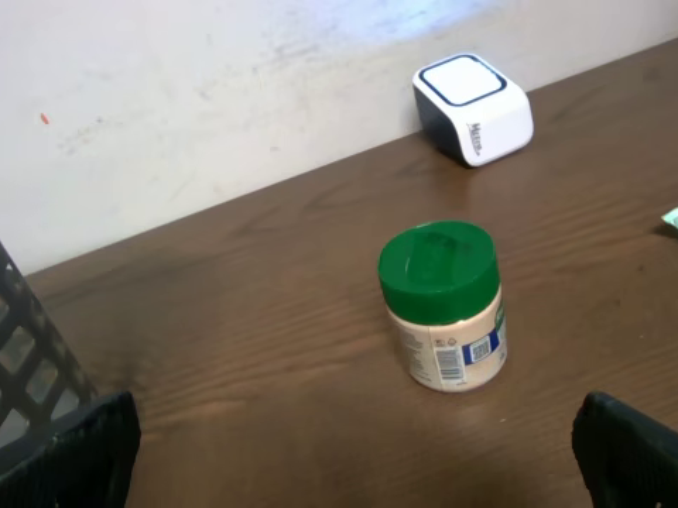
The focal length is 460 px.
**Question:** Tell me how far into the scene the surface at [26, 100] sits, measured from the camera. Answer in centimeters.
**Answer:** 50.5

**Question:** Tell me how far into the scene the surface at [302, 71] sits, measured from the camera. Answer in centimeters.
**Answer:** 54.8

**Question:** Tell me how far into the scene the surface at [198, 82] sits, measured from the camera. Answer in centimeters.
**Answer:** 53.1

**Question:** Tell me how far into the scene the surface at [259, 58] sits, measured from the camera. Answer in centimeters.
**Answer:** 53.2

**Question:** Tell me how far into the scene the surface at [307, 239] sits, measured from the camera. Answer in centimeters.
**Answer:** 47.5

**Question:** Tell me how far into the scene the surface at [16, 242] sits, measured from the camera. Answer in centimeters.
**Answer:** 57.7

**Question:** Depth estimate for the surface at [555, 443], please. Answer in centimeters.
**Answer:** 23.5

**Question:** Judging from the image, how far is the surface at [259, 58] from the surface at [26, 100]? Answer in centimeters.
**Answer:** 25.7

